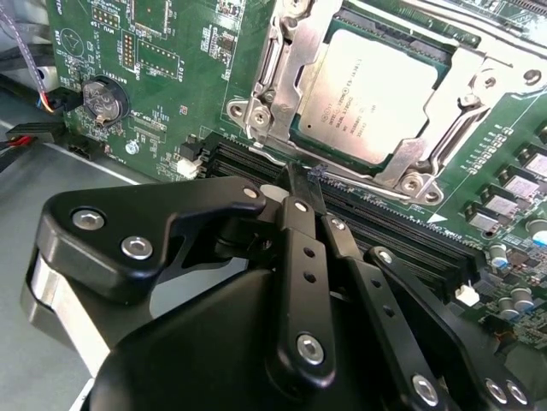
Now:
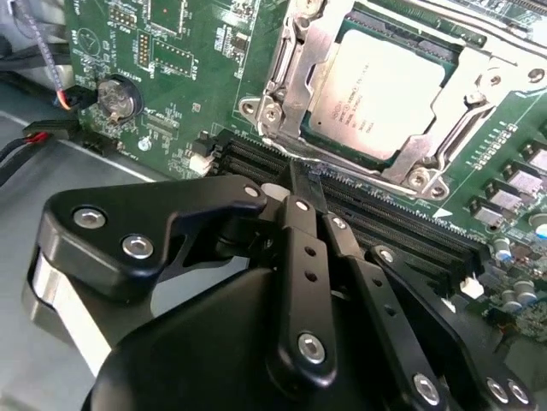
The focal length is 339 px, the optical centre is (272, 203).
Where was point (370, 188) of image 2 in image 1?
[362, 193]
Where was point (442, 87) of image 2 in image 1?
[434, 89]
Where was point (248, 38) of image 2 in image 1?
[234, 39]
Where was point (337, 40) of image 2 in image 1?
[325, 40]
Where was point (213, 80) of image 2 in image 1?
[200, 82]
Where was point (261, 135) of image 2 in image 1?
[250, 139]
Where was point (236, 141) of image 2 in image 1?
[224, 145]
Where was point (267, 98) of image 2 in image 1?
[255, 100]
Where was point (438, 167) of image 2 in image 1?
[431, 171]
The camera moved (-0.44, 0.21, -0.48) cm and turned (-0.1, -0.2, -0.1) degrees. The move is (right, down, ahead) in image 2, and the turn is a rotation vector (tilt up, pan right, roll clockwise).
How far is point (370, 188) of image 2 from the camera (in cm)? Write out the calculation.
In image 1: (362, 193)
Lens distortion: small
Corrected for the turn = (362, 193) rotated by (0.1, 0.2, 0.1) degrees = (363, 193)
Shift in x = 363 - 370 = -7 px, too small to triangulate
Estimated depth ≈ 16.4 cm
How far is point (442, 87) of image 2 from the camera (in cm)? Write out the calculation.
In image 1: (434, 89)
Lens distortion: small
Corrected for the turn = (434, 89) rotated by (0.1, 0.2, 0.1) degrees = (436, 88)
Shift in x = 436 - 442 = -6 px, too small to triangulate
Estimated depth ≈ 12.1 cm
